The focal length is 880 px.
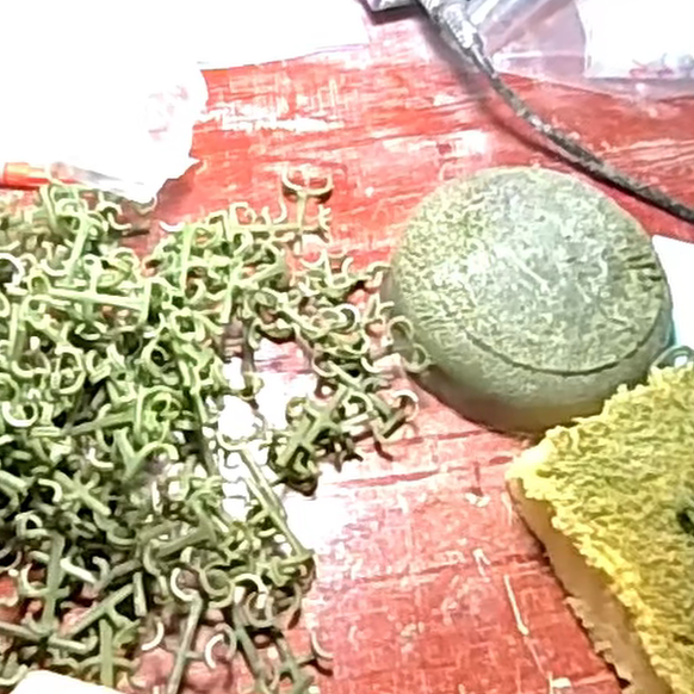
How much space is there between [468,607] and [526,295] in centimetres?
11.3

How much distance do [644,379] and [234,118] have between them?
0.669 ft

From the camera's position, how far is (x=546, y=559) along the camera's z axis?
0.325m

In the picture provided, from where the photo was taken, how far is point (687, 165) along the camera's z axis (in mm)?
422

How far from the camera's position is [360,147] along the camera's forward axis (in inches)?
15.57

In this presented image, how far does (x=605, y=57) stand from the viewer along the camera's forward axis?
0.430 meters

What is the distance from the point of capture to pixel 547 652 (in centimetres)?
31.2

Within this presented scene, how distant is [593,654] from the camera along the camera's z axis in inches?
12.34

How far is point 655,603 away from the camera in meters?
0.283

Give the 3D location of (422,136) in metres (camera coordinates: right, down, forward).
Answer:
(0.033, -0.096, 0.403)

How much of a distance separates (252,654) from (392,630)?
4.9 cm

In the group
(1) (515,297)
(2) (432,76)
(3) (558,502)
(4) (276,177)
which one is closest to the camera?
(3) (558,502)

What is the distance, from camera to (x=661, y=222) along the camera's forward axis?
1.324ft

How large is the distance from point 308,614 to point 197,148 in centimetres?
20.2

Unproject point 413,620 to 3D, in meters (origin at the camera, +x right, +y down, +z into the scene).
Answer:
(0.021, 0.093, 0.309)

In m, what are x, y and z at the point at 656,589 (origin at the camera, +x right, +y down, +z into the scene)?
(0.094, 0.074, 0.284)

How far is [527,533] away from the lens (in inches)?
12.92

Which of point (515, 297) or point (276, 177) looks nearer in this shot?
point (515, 297)

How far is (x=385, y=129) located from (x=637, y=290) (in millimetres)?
134

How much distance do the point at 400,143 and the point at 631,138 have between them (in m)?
0.111

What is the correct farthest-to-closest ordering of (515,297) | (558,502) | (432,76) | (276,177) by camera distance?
(432,76), (276,177), (515,297), (558,502)

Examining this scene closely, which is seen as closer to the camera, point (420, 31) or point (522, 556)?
point (522, 556)
